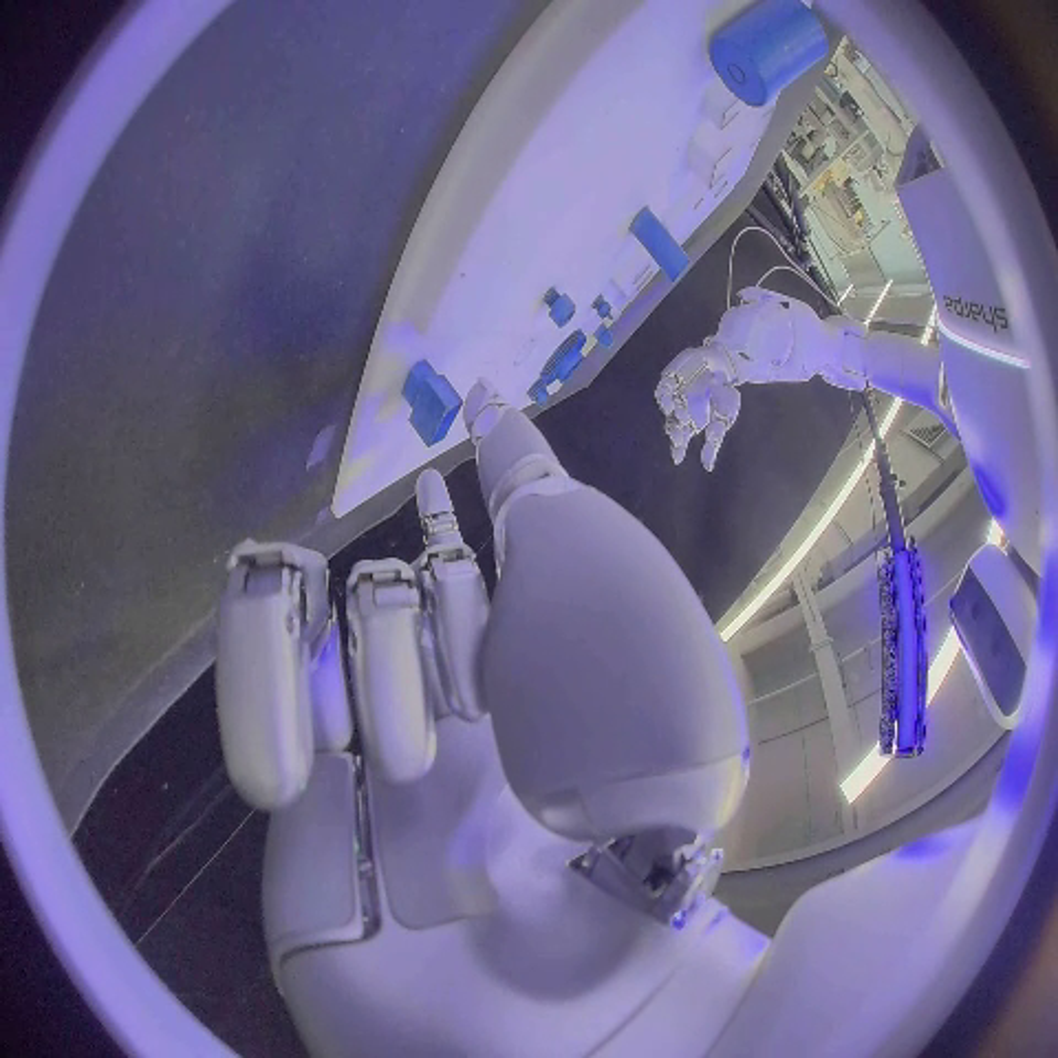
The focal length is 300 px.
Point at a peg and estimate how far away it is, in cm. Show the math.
Pixel: (430, 402)
Endpoints: (411, 415), (451, 385)
Apparent size = √((451 − 411)² + (415 − 385)²) = 50 px
Actual size ≈ 2.0 cm
Depth = focal length × actual size ÷ apparent size = 300 × 2.0 ÷ 50 = 12.0 cm
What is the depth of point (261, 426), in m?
0.073
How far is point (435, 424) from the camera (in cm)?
11.6
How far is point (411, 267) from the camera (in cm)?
7.4
